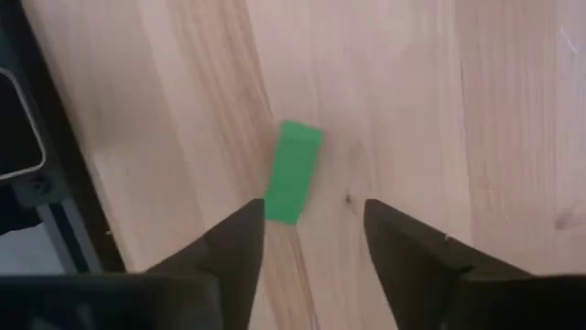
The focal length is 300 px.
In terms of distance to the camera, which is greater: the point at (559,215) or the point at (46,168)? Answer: the point at (559,215)
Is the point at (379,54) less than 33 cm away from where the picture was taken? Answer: yep
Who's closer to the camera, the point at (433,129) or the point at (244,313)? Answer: the point at (244,313)
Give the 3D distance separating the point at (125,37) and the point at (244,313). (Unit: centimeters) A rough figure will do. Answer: 13 cm
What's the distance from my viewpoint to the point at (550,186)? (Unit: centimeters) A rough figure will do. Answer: 15 cm
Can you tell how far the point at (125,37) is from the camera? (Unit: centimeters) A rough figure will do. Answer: 14 cm
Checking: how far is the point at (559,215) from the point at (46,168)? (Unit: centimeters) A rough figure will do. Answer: 25 cm
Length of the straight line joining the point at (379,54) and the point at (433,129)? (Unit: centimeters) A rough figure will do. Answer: 5 cm
